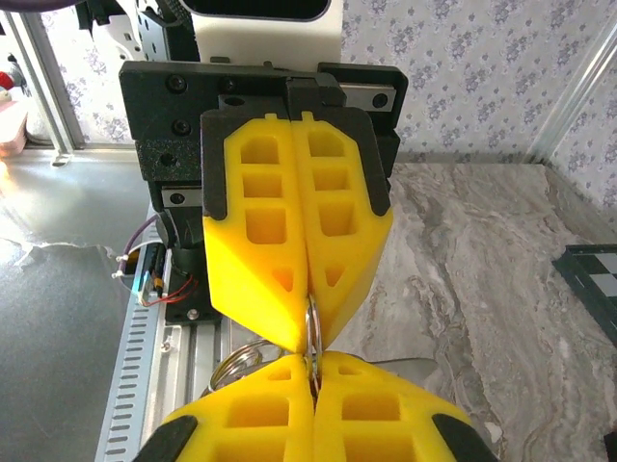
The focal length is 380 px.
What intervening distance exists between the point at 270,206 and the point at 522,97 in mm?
878

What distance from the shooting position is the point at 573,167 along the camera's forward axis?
822 millimetres

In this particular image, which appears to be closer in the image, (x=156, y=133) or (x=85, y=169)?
(x=156, y=133)

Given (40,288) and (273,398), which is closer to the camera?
(273,398)

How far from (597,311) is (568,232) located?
198mm

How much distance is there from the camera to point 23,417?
382mm

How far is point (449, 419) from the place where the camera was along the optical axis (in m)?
0.06

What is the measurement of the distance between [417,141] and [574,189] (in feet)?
1.17

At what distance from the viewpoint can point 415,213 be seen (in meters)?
0.68

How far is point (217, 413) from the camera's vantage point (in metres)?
0.07

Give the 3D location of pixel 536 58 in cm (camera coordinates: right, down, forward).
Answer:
(44.5, -34.1, 73.1)

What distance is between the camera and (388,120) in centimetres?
15.3

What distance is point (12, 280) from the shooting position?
49.1cm

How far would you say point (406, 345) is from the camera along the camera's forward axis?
0.49m

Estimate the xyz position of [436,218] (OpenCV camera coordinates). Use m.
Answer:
(0.228, -0.024, 0.680)

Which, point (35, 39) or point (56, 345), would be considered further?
point (35, 39)

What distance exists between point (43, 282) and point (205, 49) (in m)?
0.50

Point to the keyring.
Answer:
[310, 325]
